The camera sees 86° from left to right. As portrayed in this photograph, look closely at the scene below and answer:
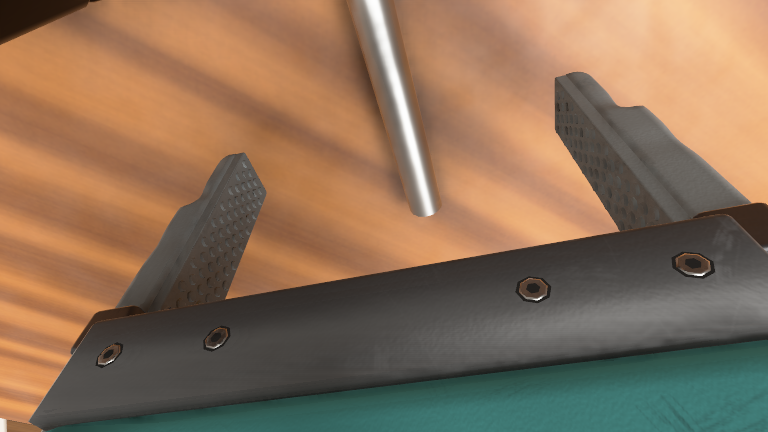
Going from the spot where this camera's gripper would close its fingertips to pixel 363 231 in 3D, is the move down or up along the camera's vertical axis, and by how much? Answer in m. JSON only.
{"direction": "down", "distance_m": 0.036}

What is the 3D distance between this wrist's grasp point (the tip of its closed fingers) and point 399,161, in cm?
3.0

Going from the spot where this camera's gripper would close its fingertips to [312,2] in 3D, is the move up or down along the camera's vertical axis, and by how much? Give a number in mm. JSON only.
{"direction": "up", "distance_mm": 51}

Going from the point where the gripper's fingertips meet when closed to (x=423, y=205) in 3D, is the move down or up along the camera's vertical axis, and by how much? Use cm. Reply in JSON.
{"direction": "down", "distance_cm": 2.3}

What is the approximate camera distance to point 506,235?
0.742ft

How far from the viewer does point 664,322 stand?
5.0cm

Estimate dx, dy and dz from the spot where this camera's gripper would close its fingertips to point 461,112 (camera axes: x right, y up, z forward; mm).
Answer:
(30, 18, 30)

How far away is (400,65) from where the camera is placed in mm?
153

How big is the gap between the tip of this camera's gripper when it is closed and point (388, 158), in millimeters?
45

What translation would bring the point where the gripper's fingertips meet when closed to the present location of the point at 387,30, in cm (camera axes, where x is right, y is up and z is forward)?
(-0.3, 3.7, -0.6)

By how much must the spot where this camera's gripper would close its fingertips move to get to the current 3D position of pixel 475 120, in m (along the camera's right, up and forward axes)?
(0.036, 0.015, 0.032)

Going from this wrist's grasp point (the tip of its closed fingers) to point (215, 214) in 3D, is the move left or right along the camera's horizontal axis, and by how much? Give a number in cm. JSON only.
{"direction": "left", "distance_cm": 5.6}

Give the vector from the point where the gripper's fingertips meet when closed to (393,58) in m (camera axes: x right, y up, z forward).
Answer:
(-0.001, 0.030, 0.000)

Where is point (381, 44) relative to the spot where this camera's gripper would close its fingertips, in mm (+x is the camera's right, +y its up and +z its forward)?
(-5, 33, -4)

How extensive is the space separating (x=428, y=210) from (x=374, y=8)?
0.091 metres

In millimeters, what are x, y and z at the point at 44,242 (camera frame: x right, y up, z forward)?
(-191, -15, 232)

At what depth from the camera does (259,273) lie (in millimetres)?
247

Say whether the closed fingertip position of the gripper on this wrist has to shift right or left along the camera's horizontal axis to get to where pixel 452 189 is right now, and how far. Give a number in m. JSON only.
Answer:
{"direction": "right", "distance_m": 0.030}
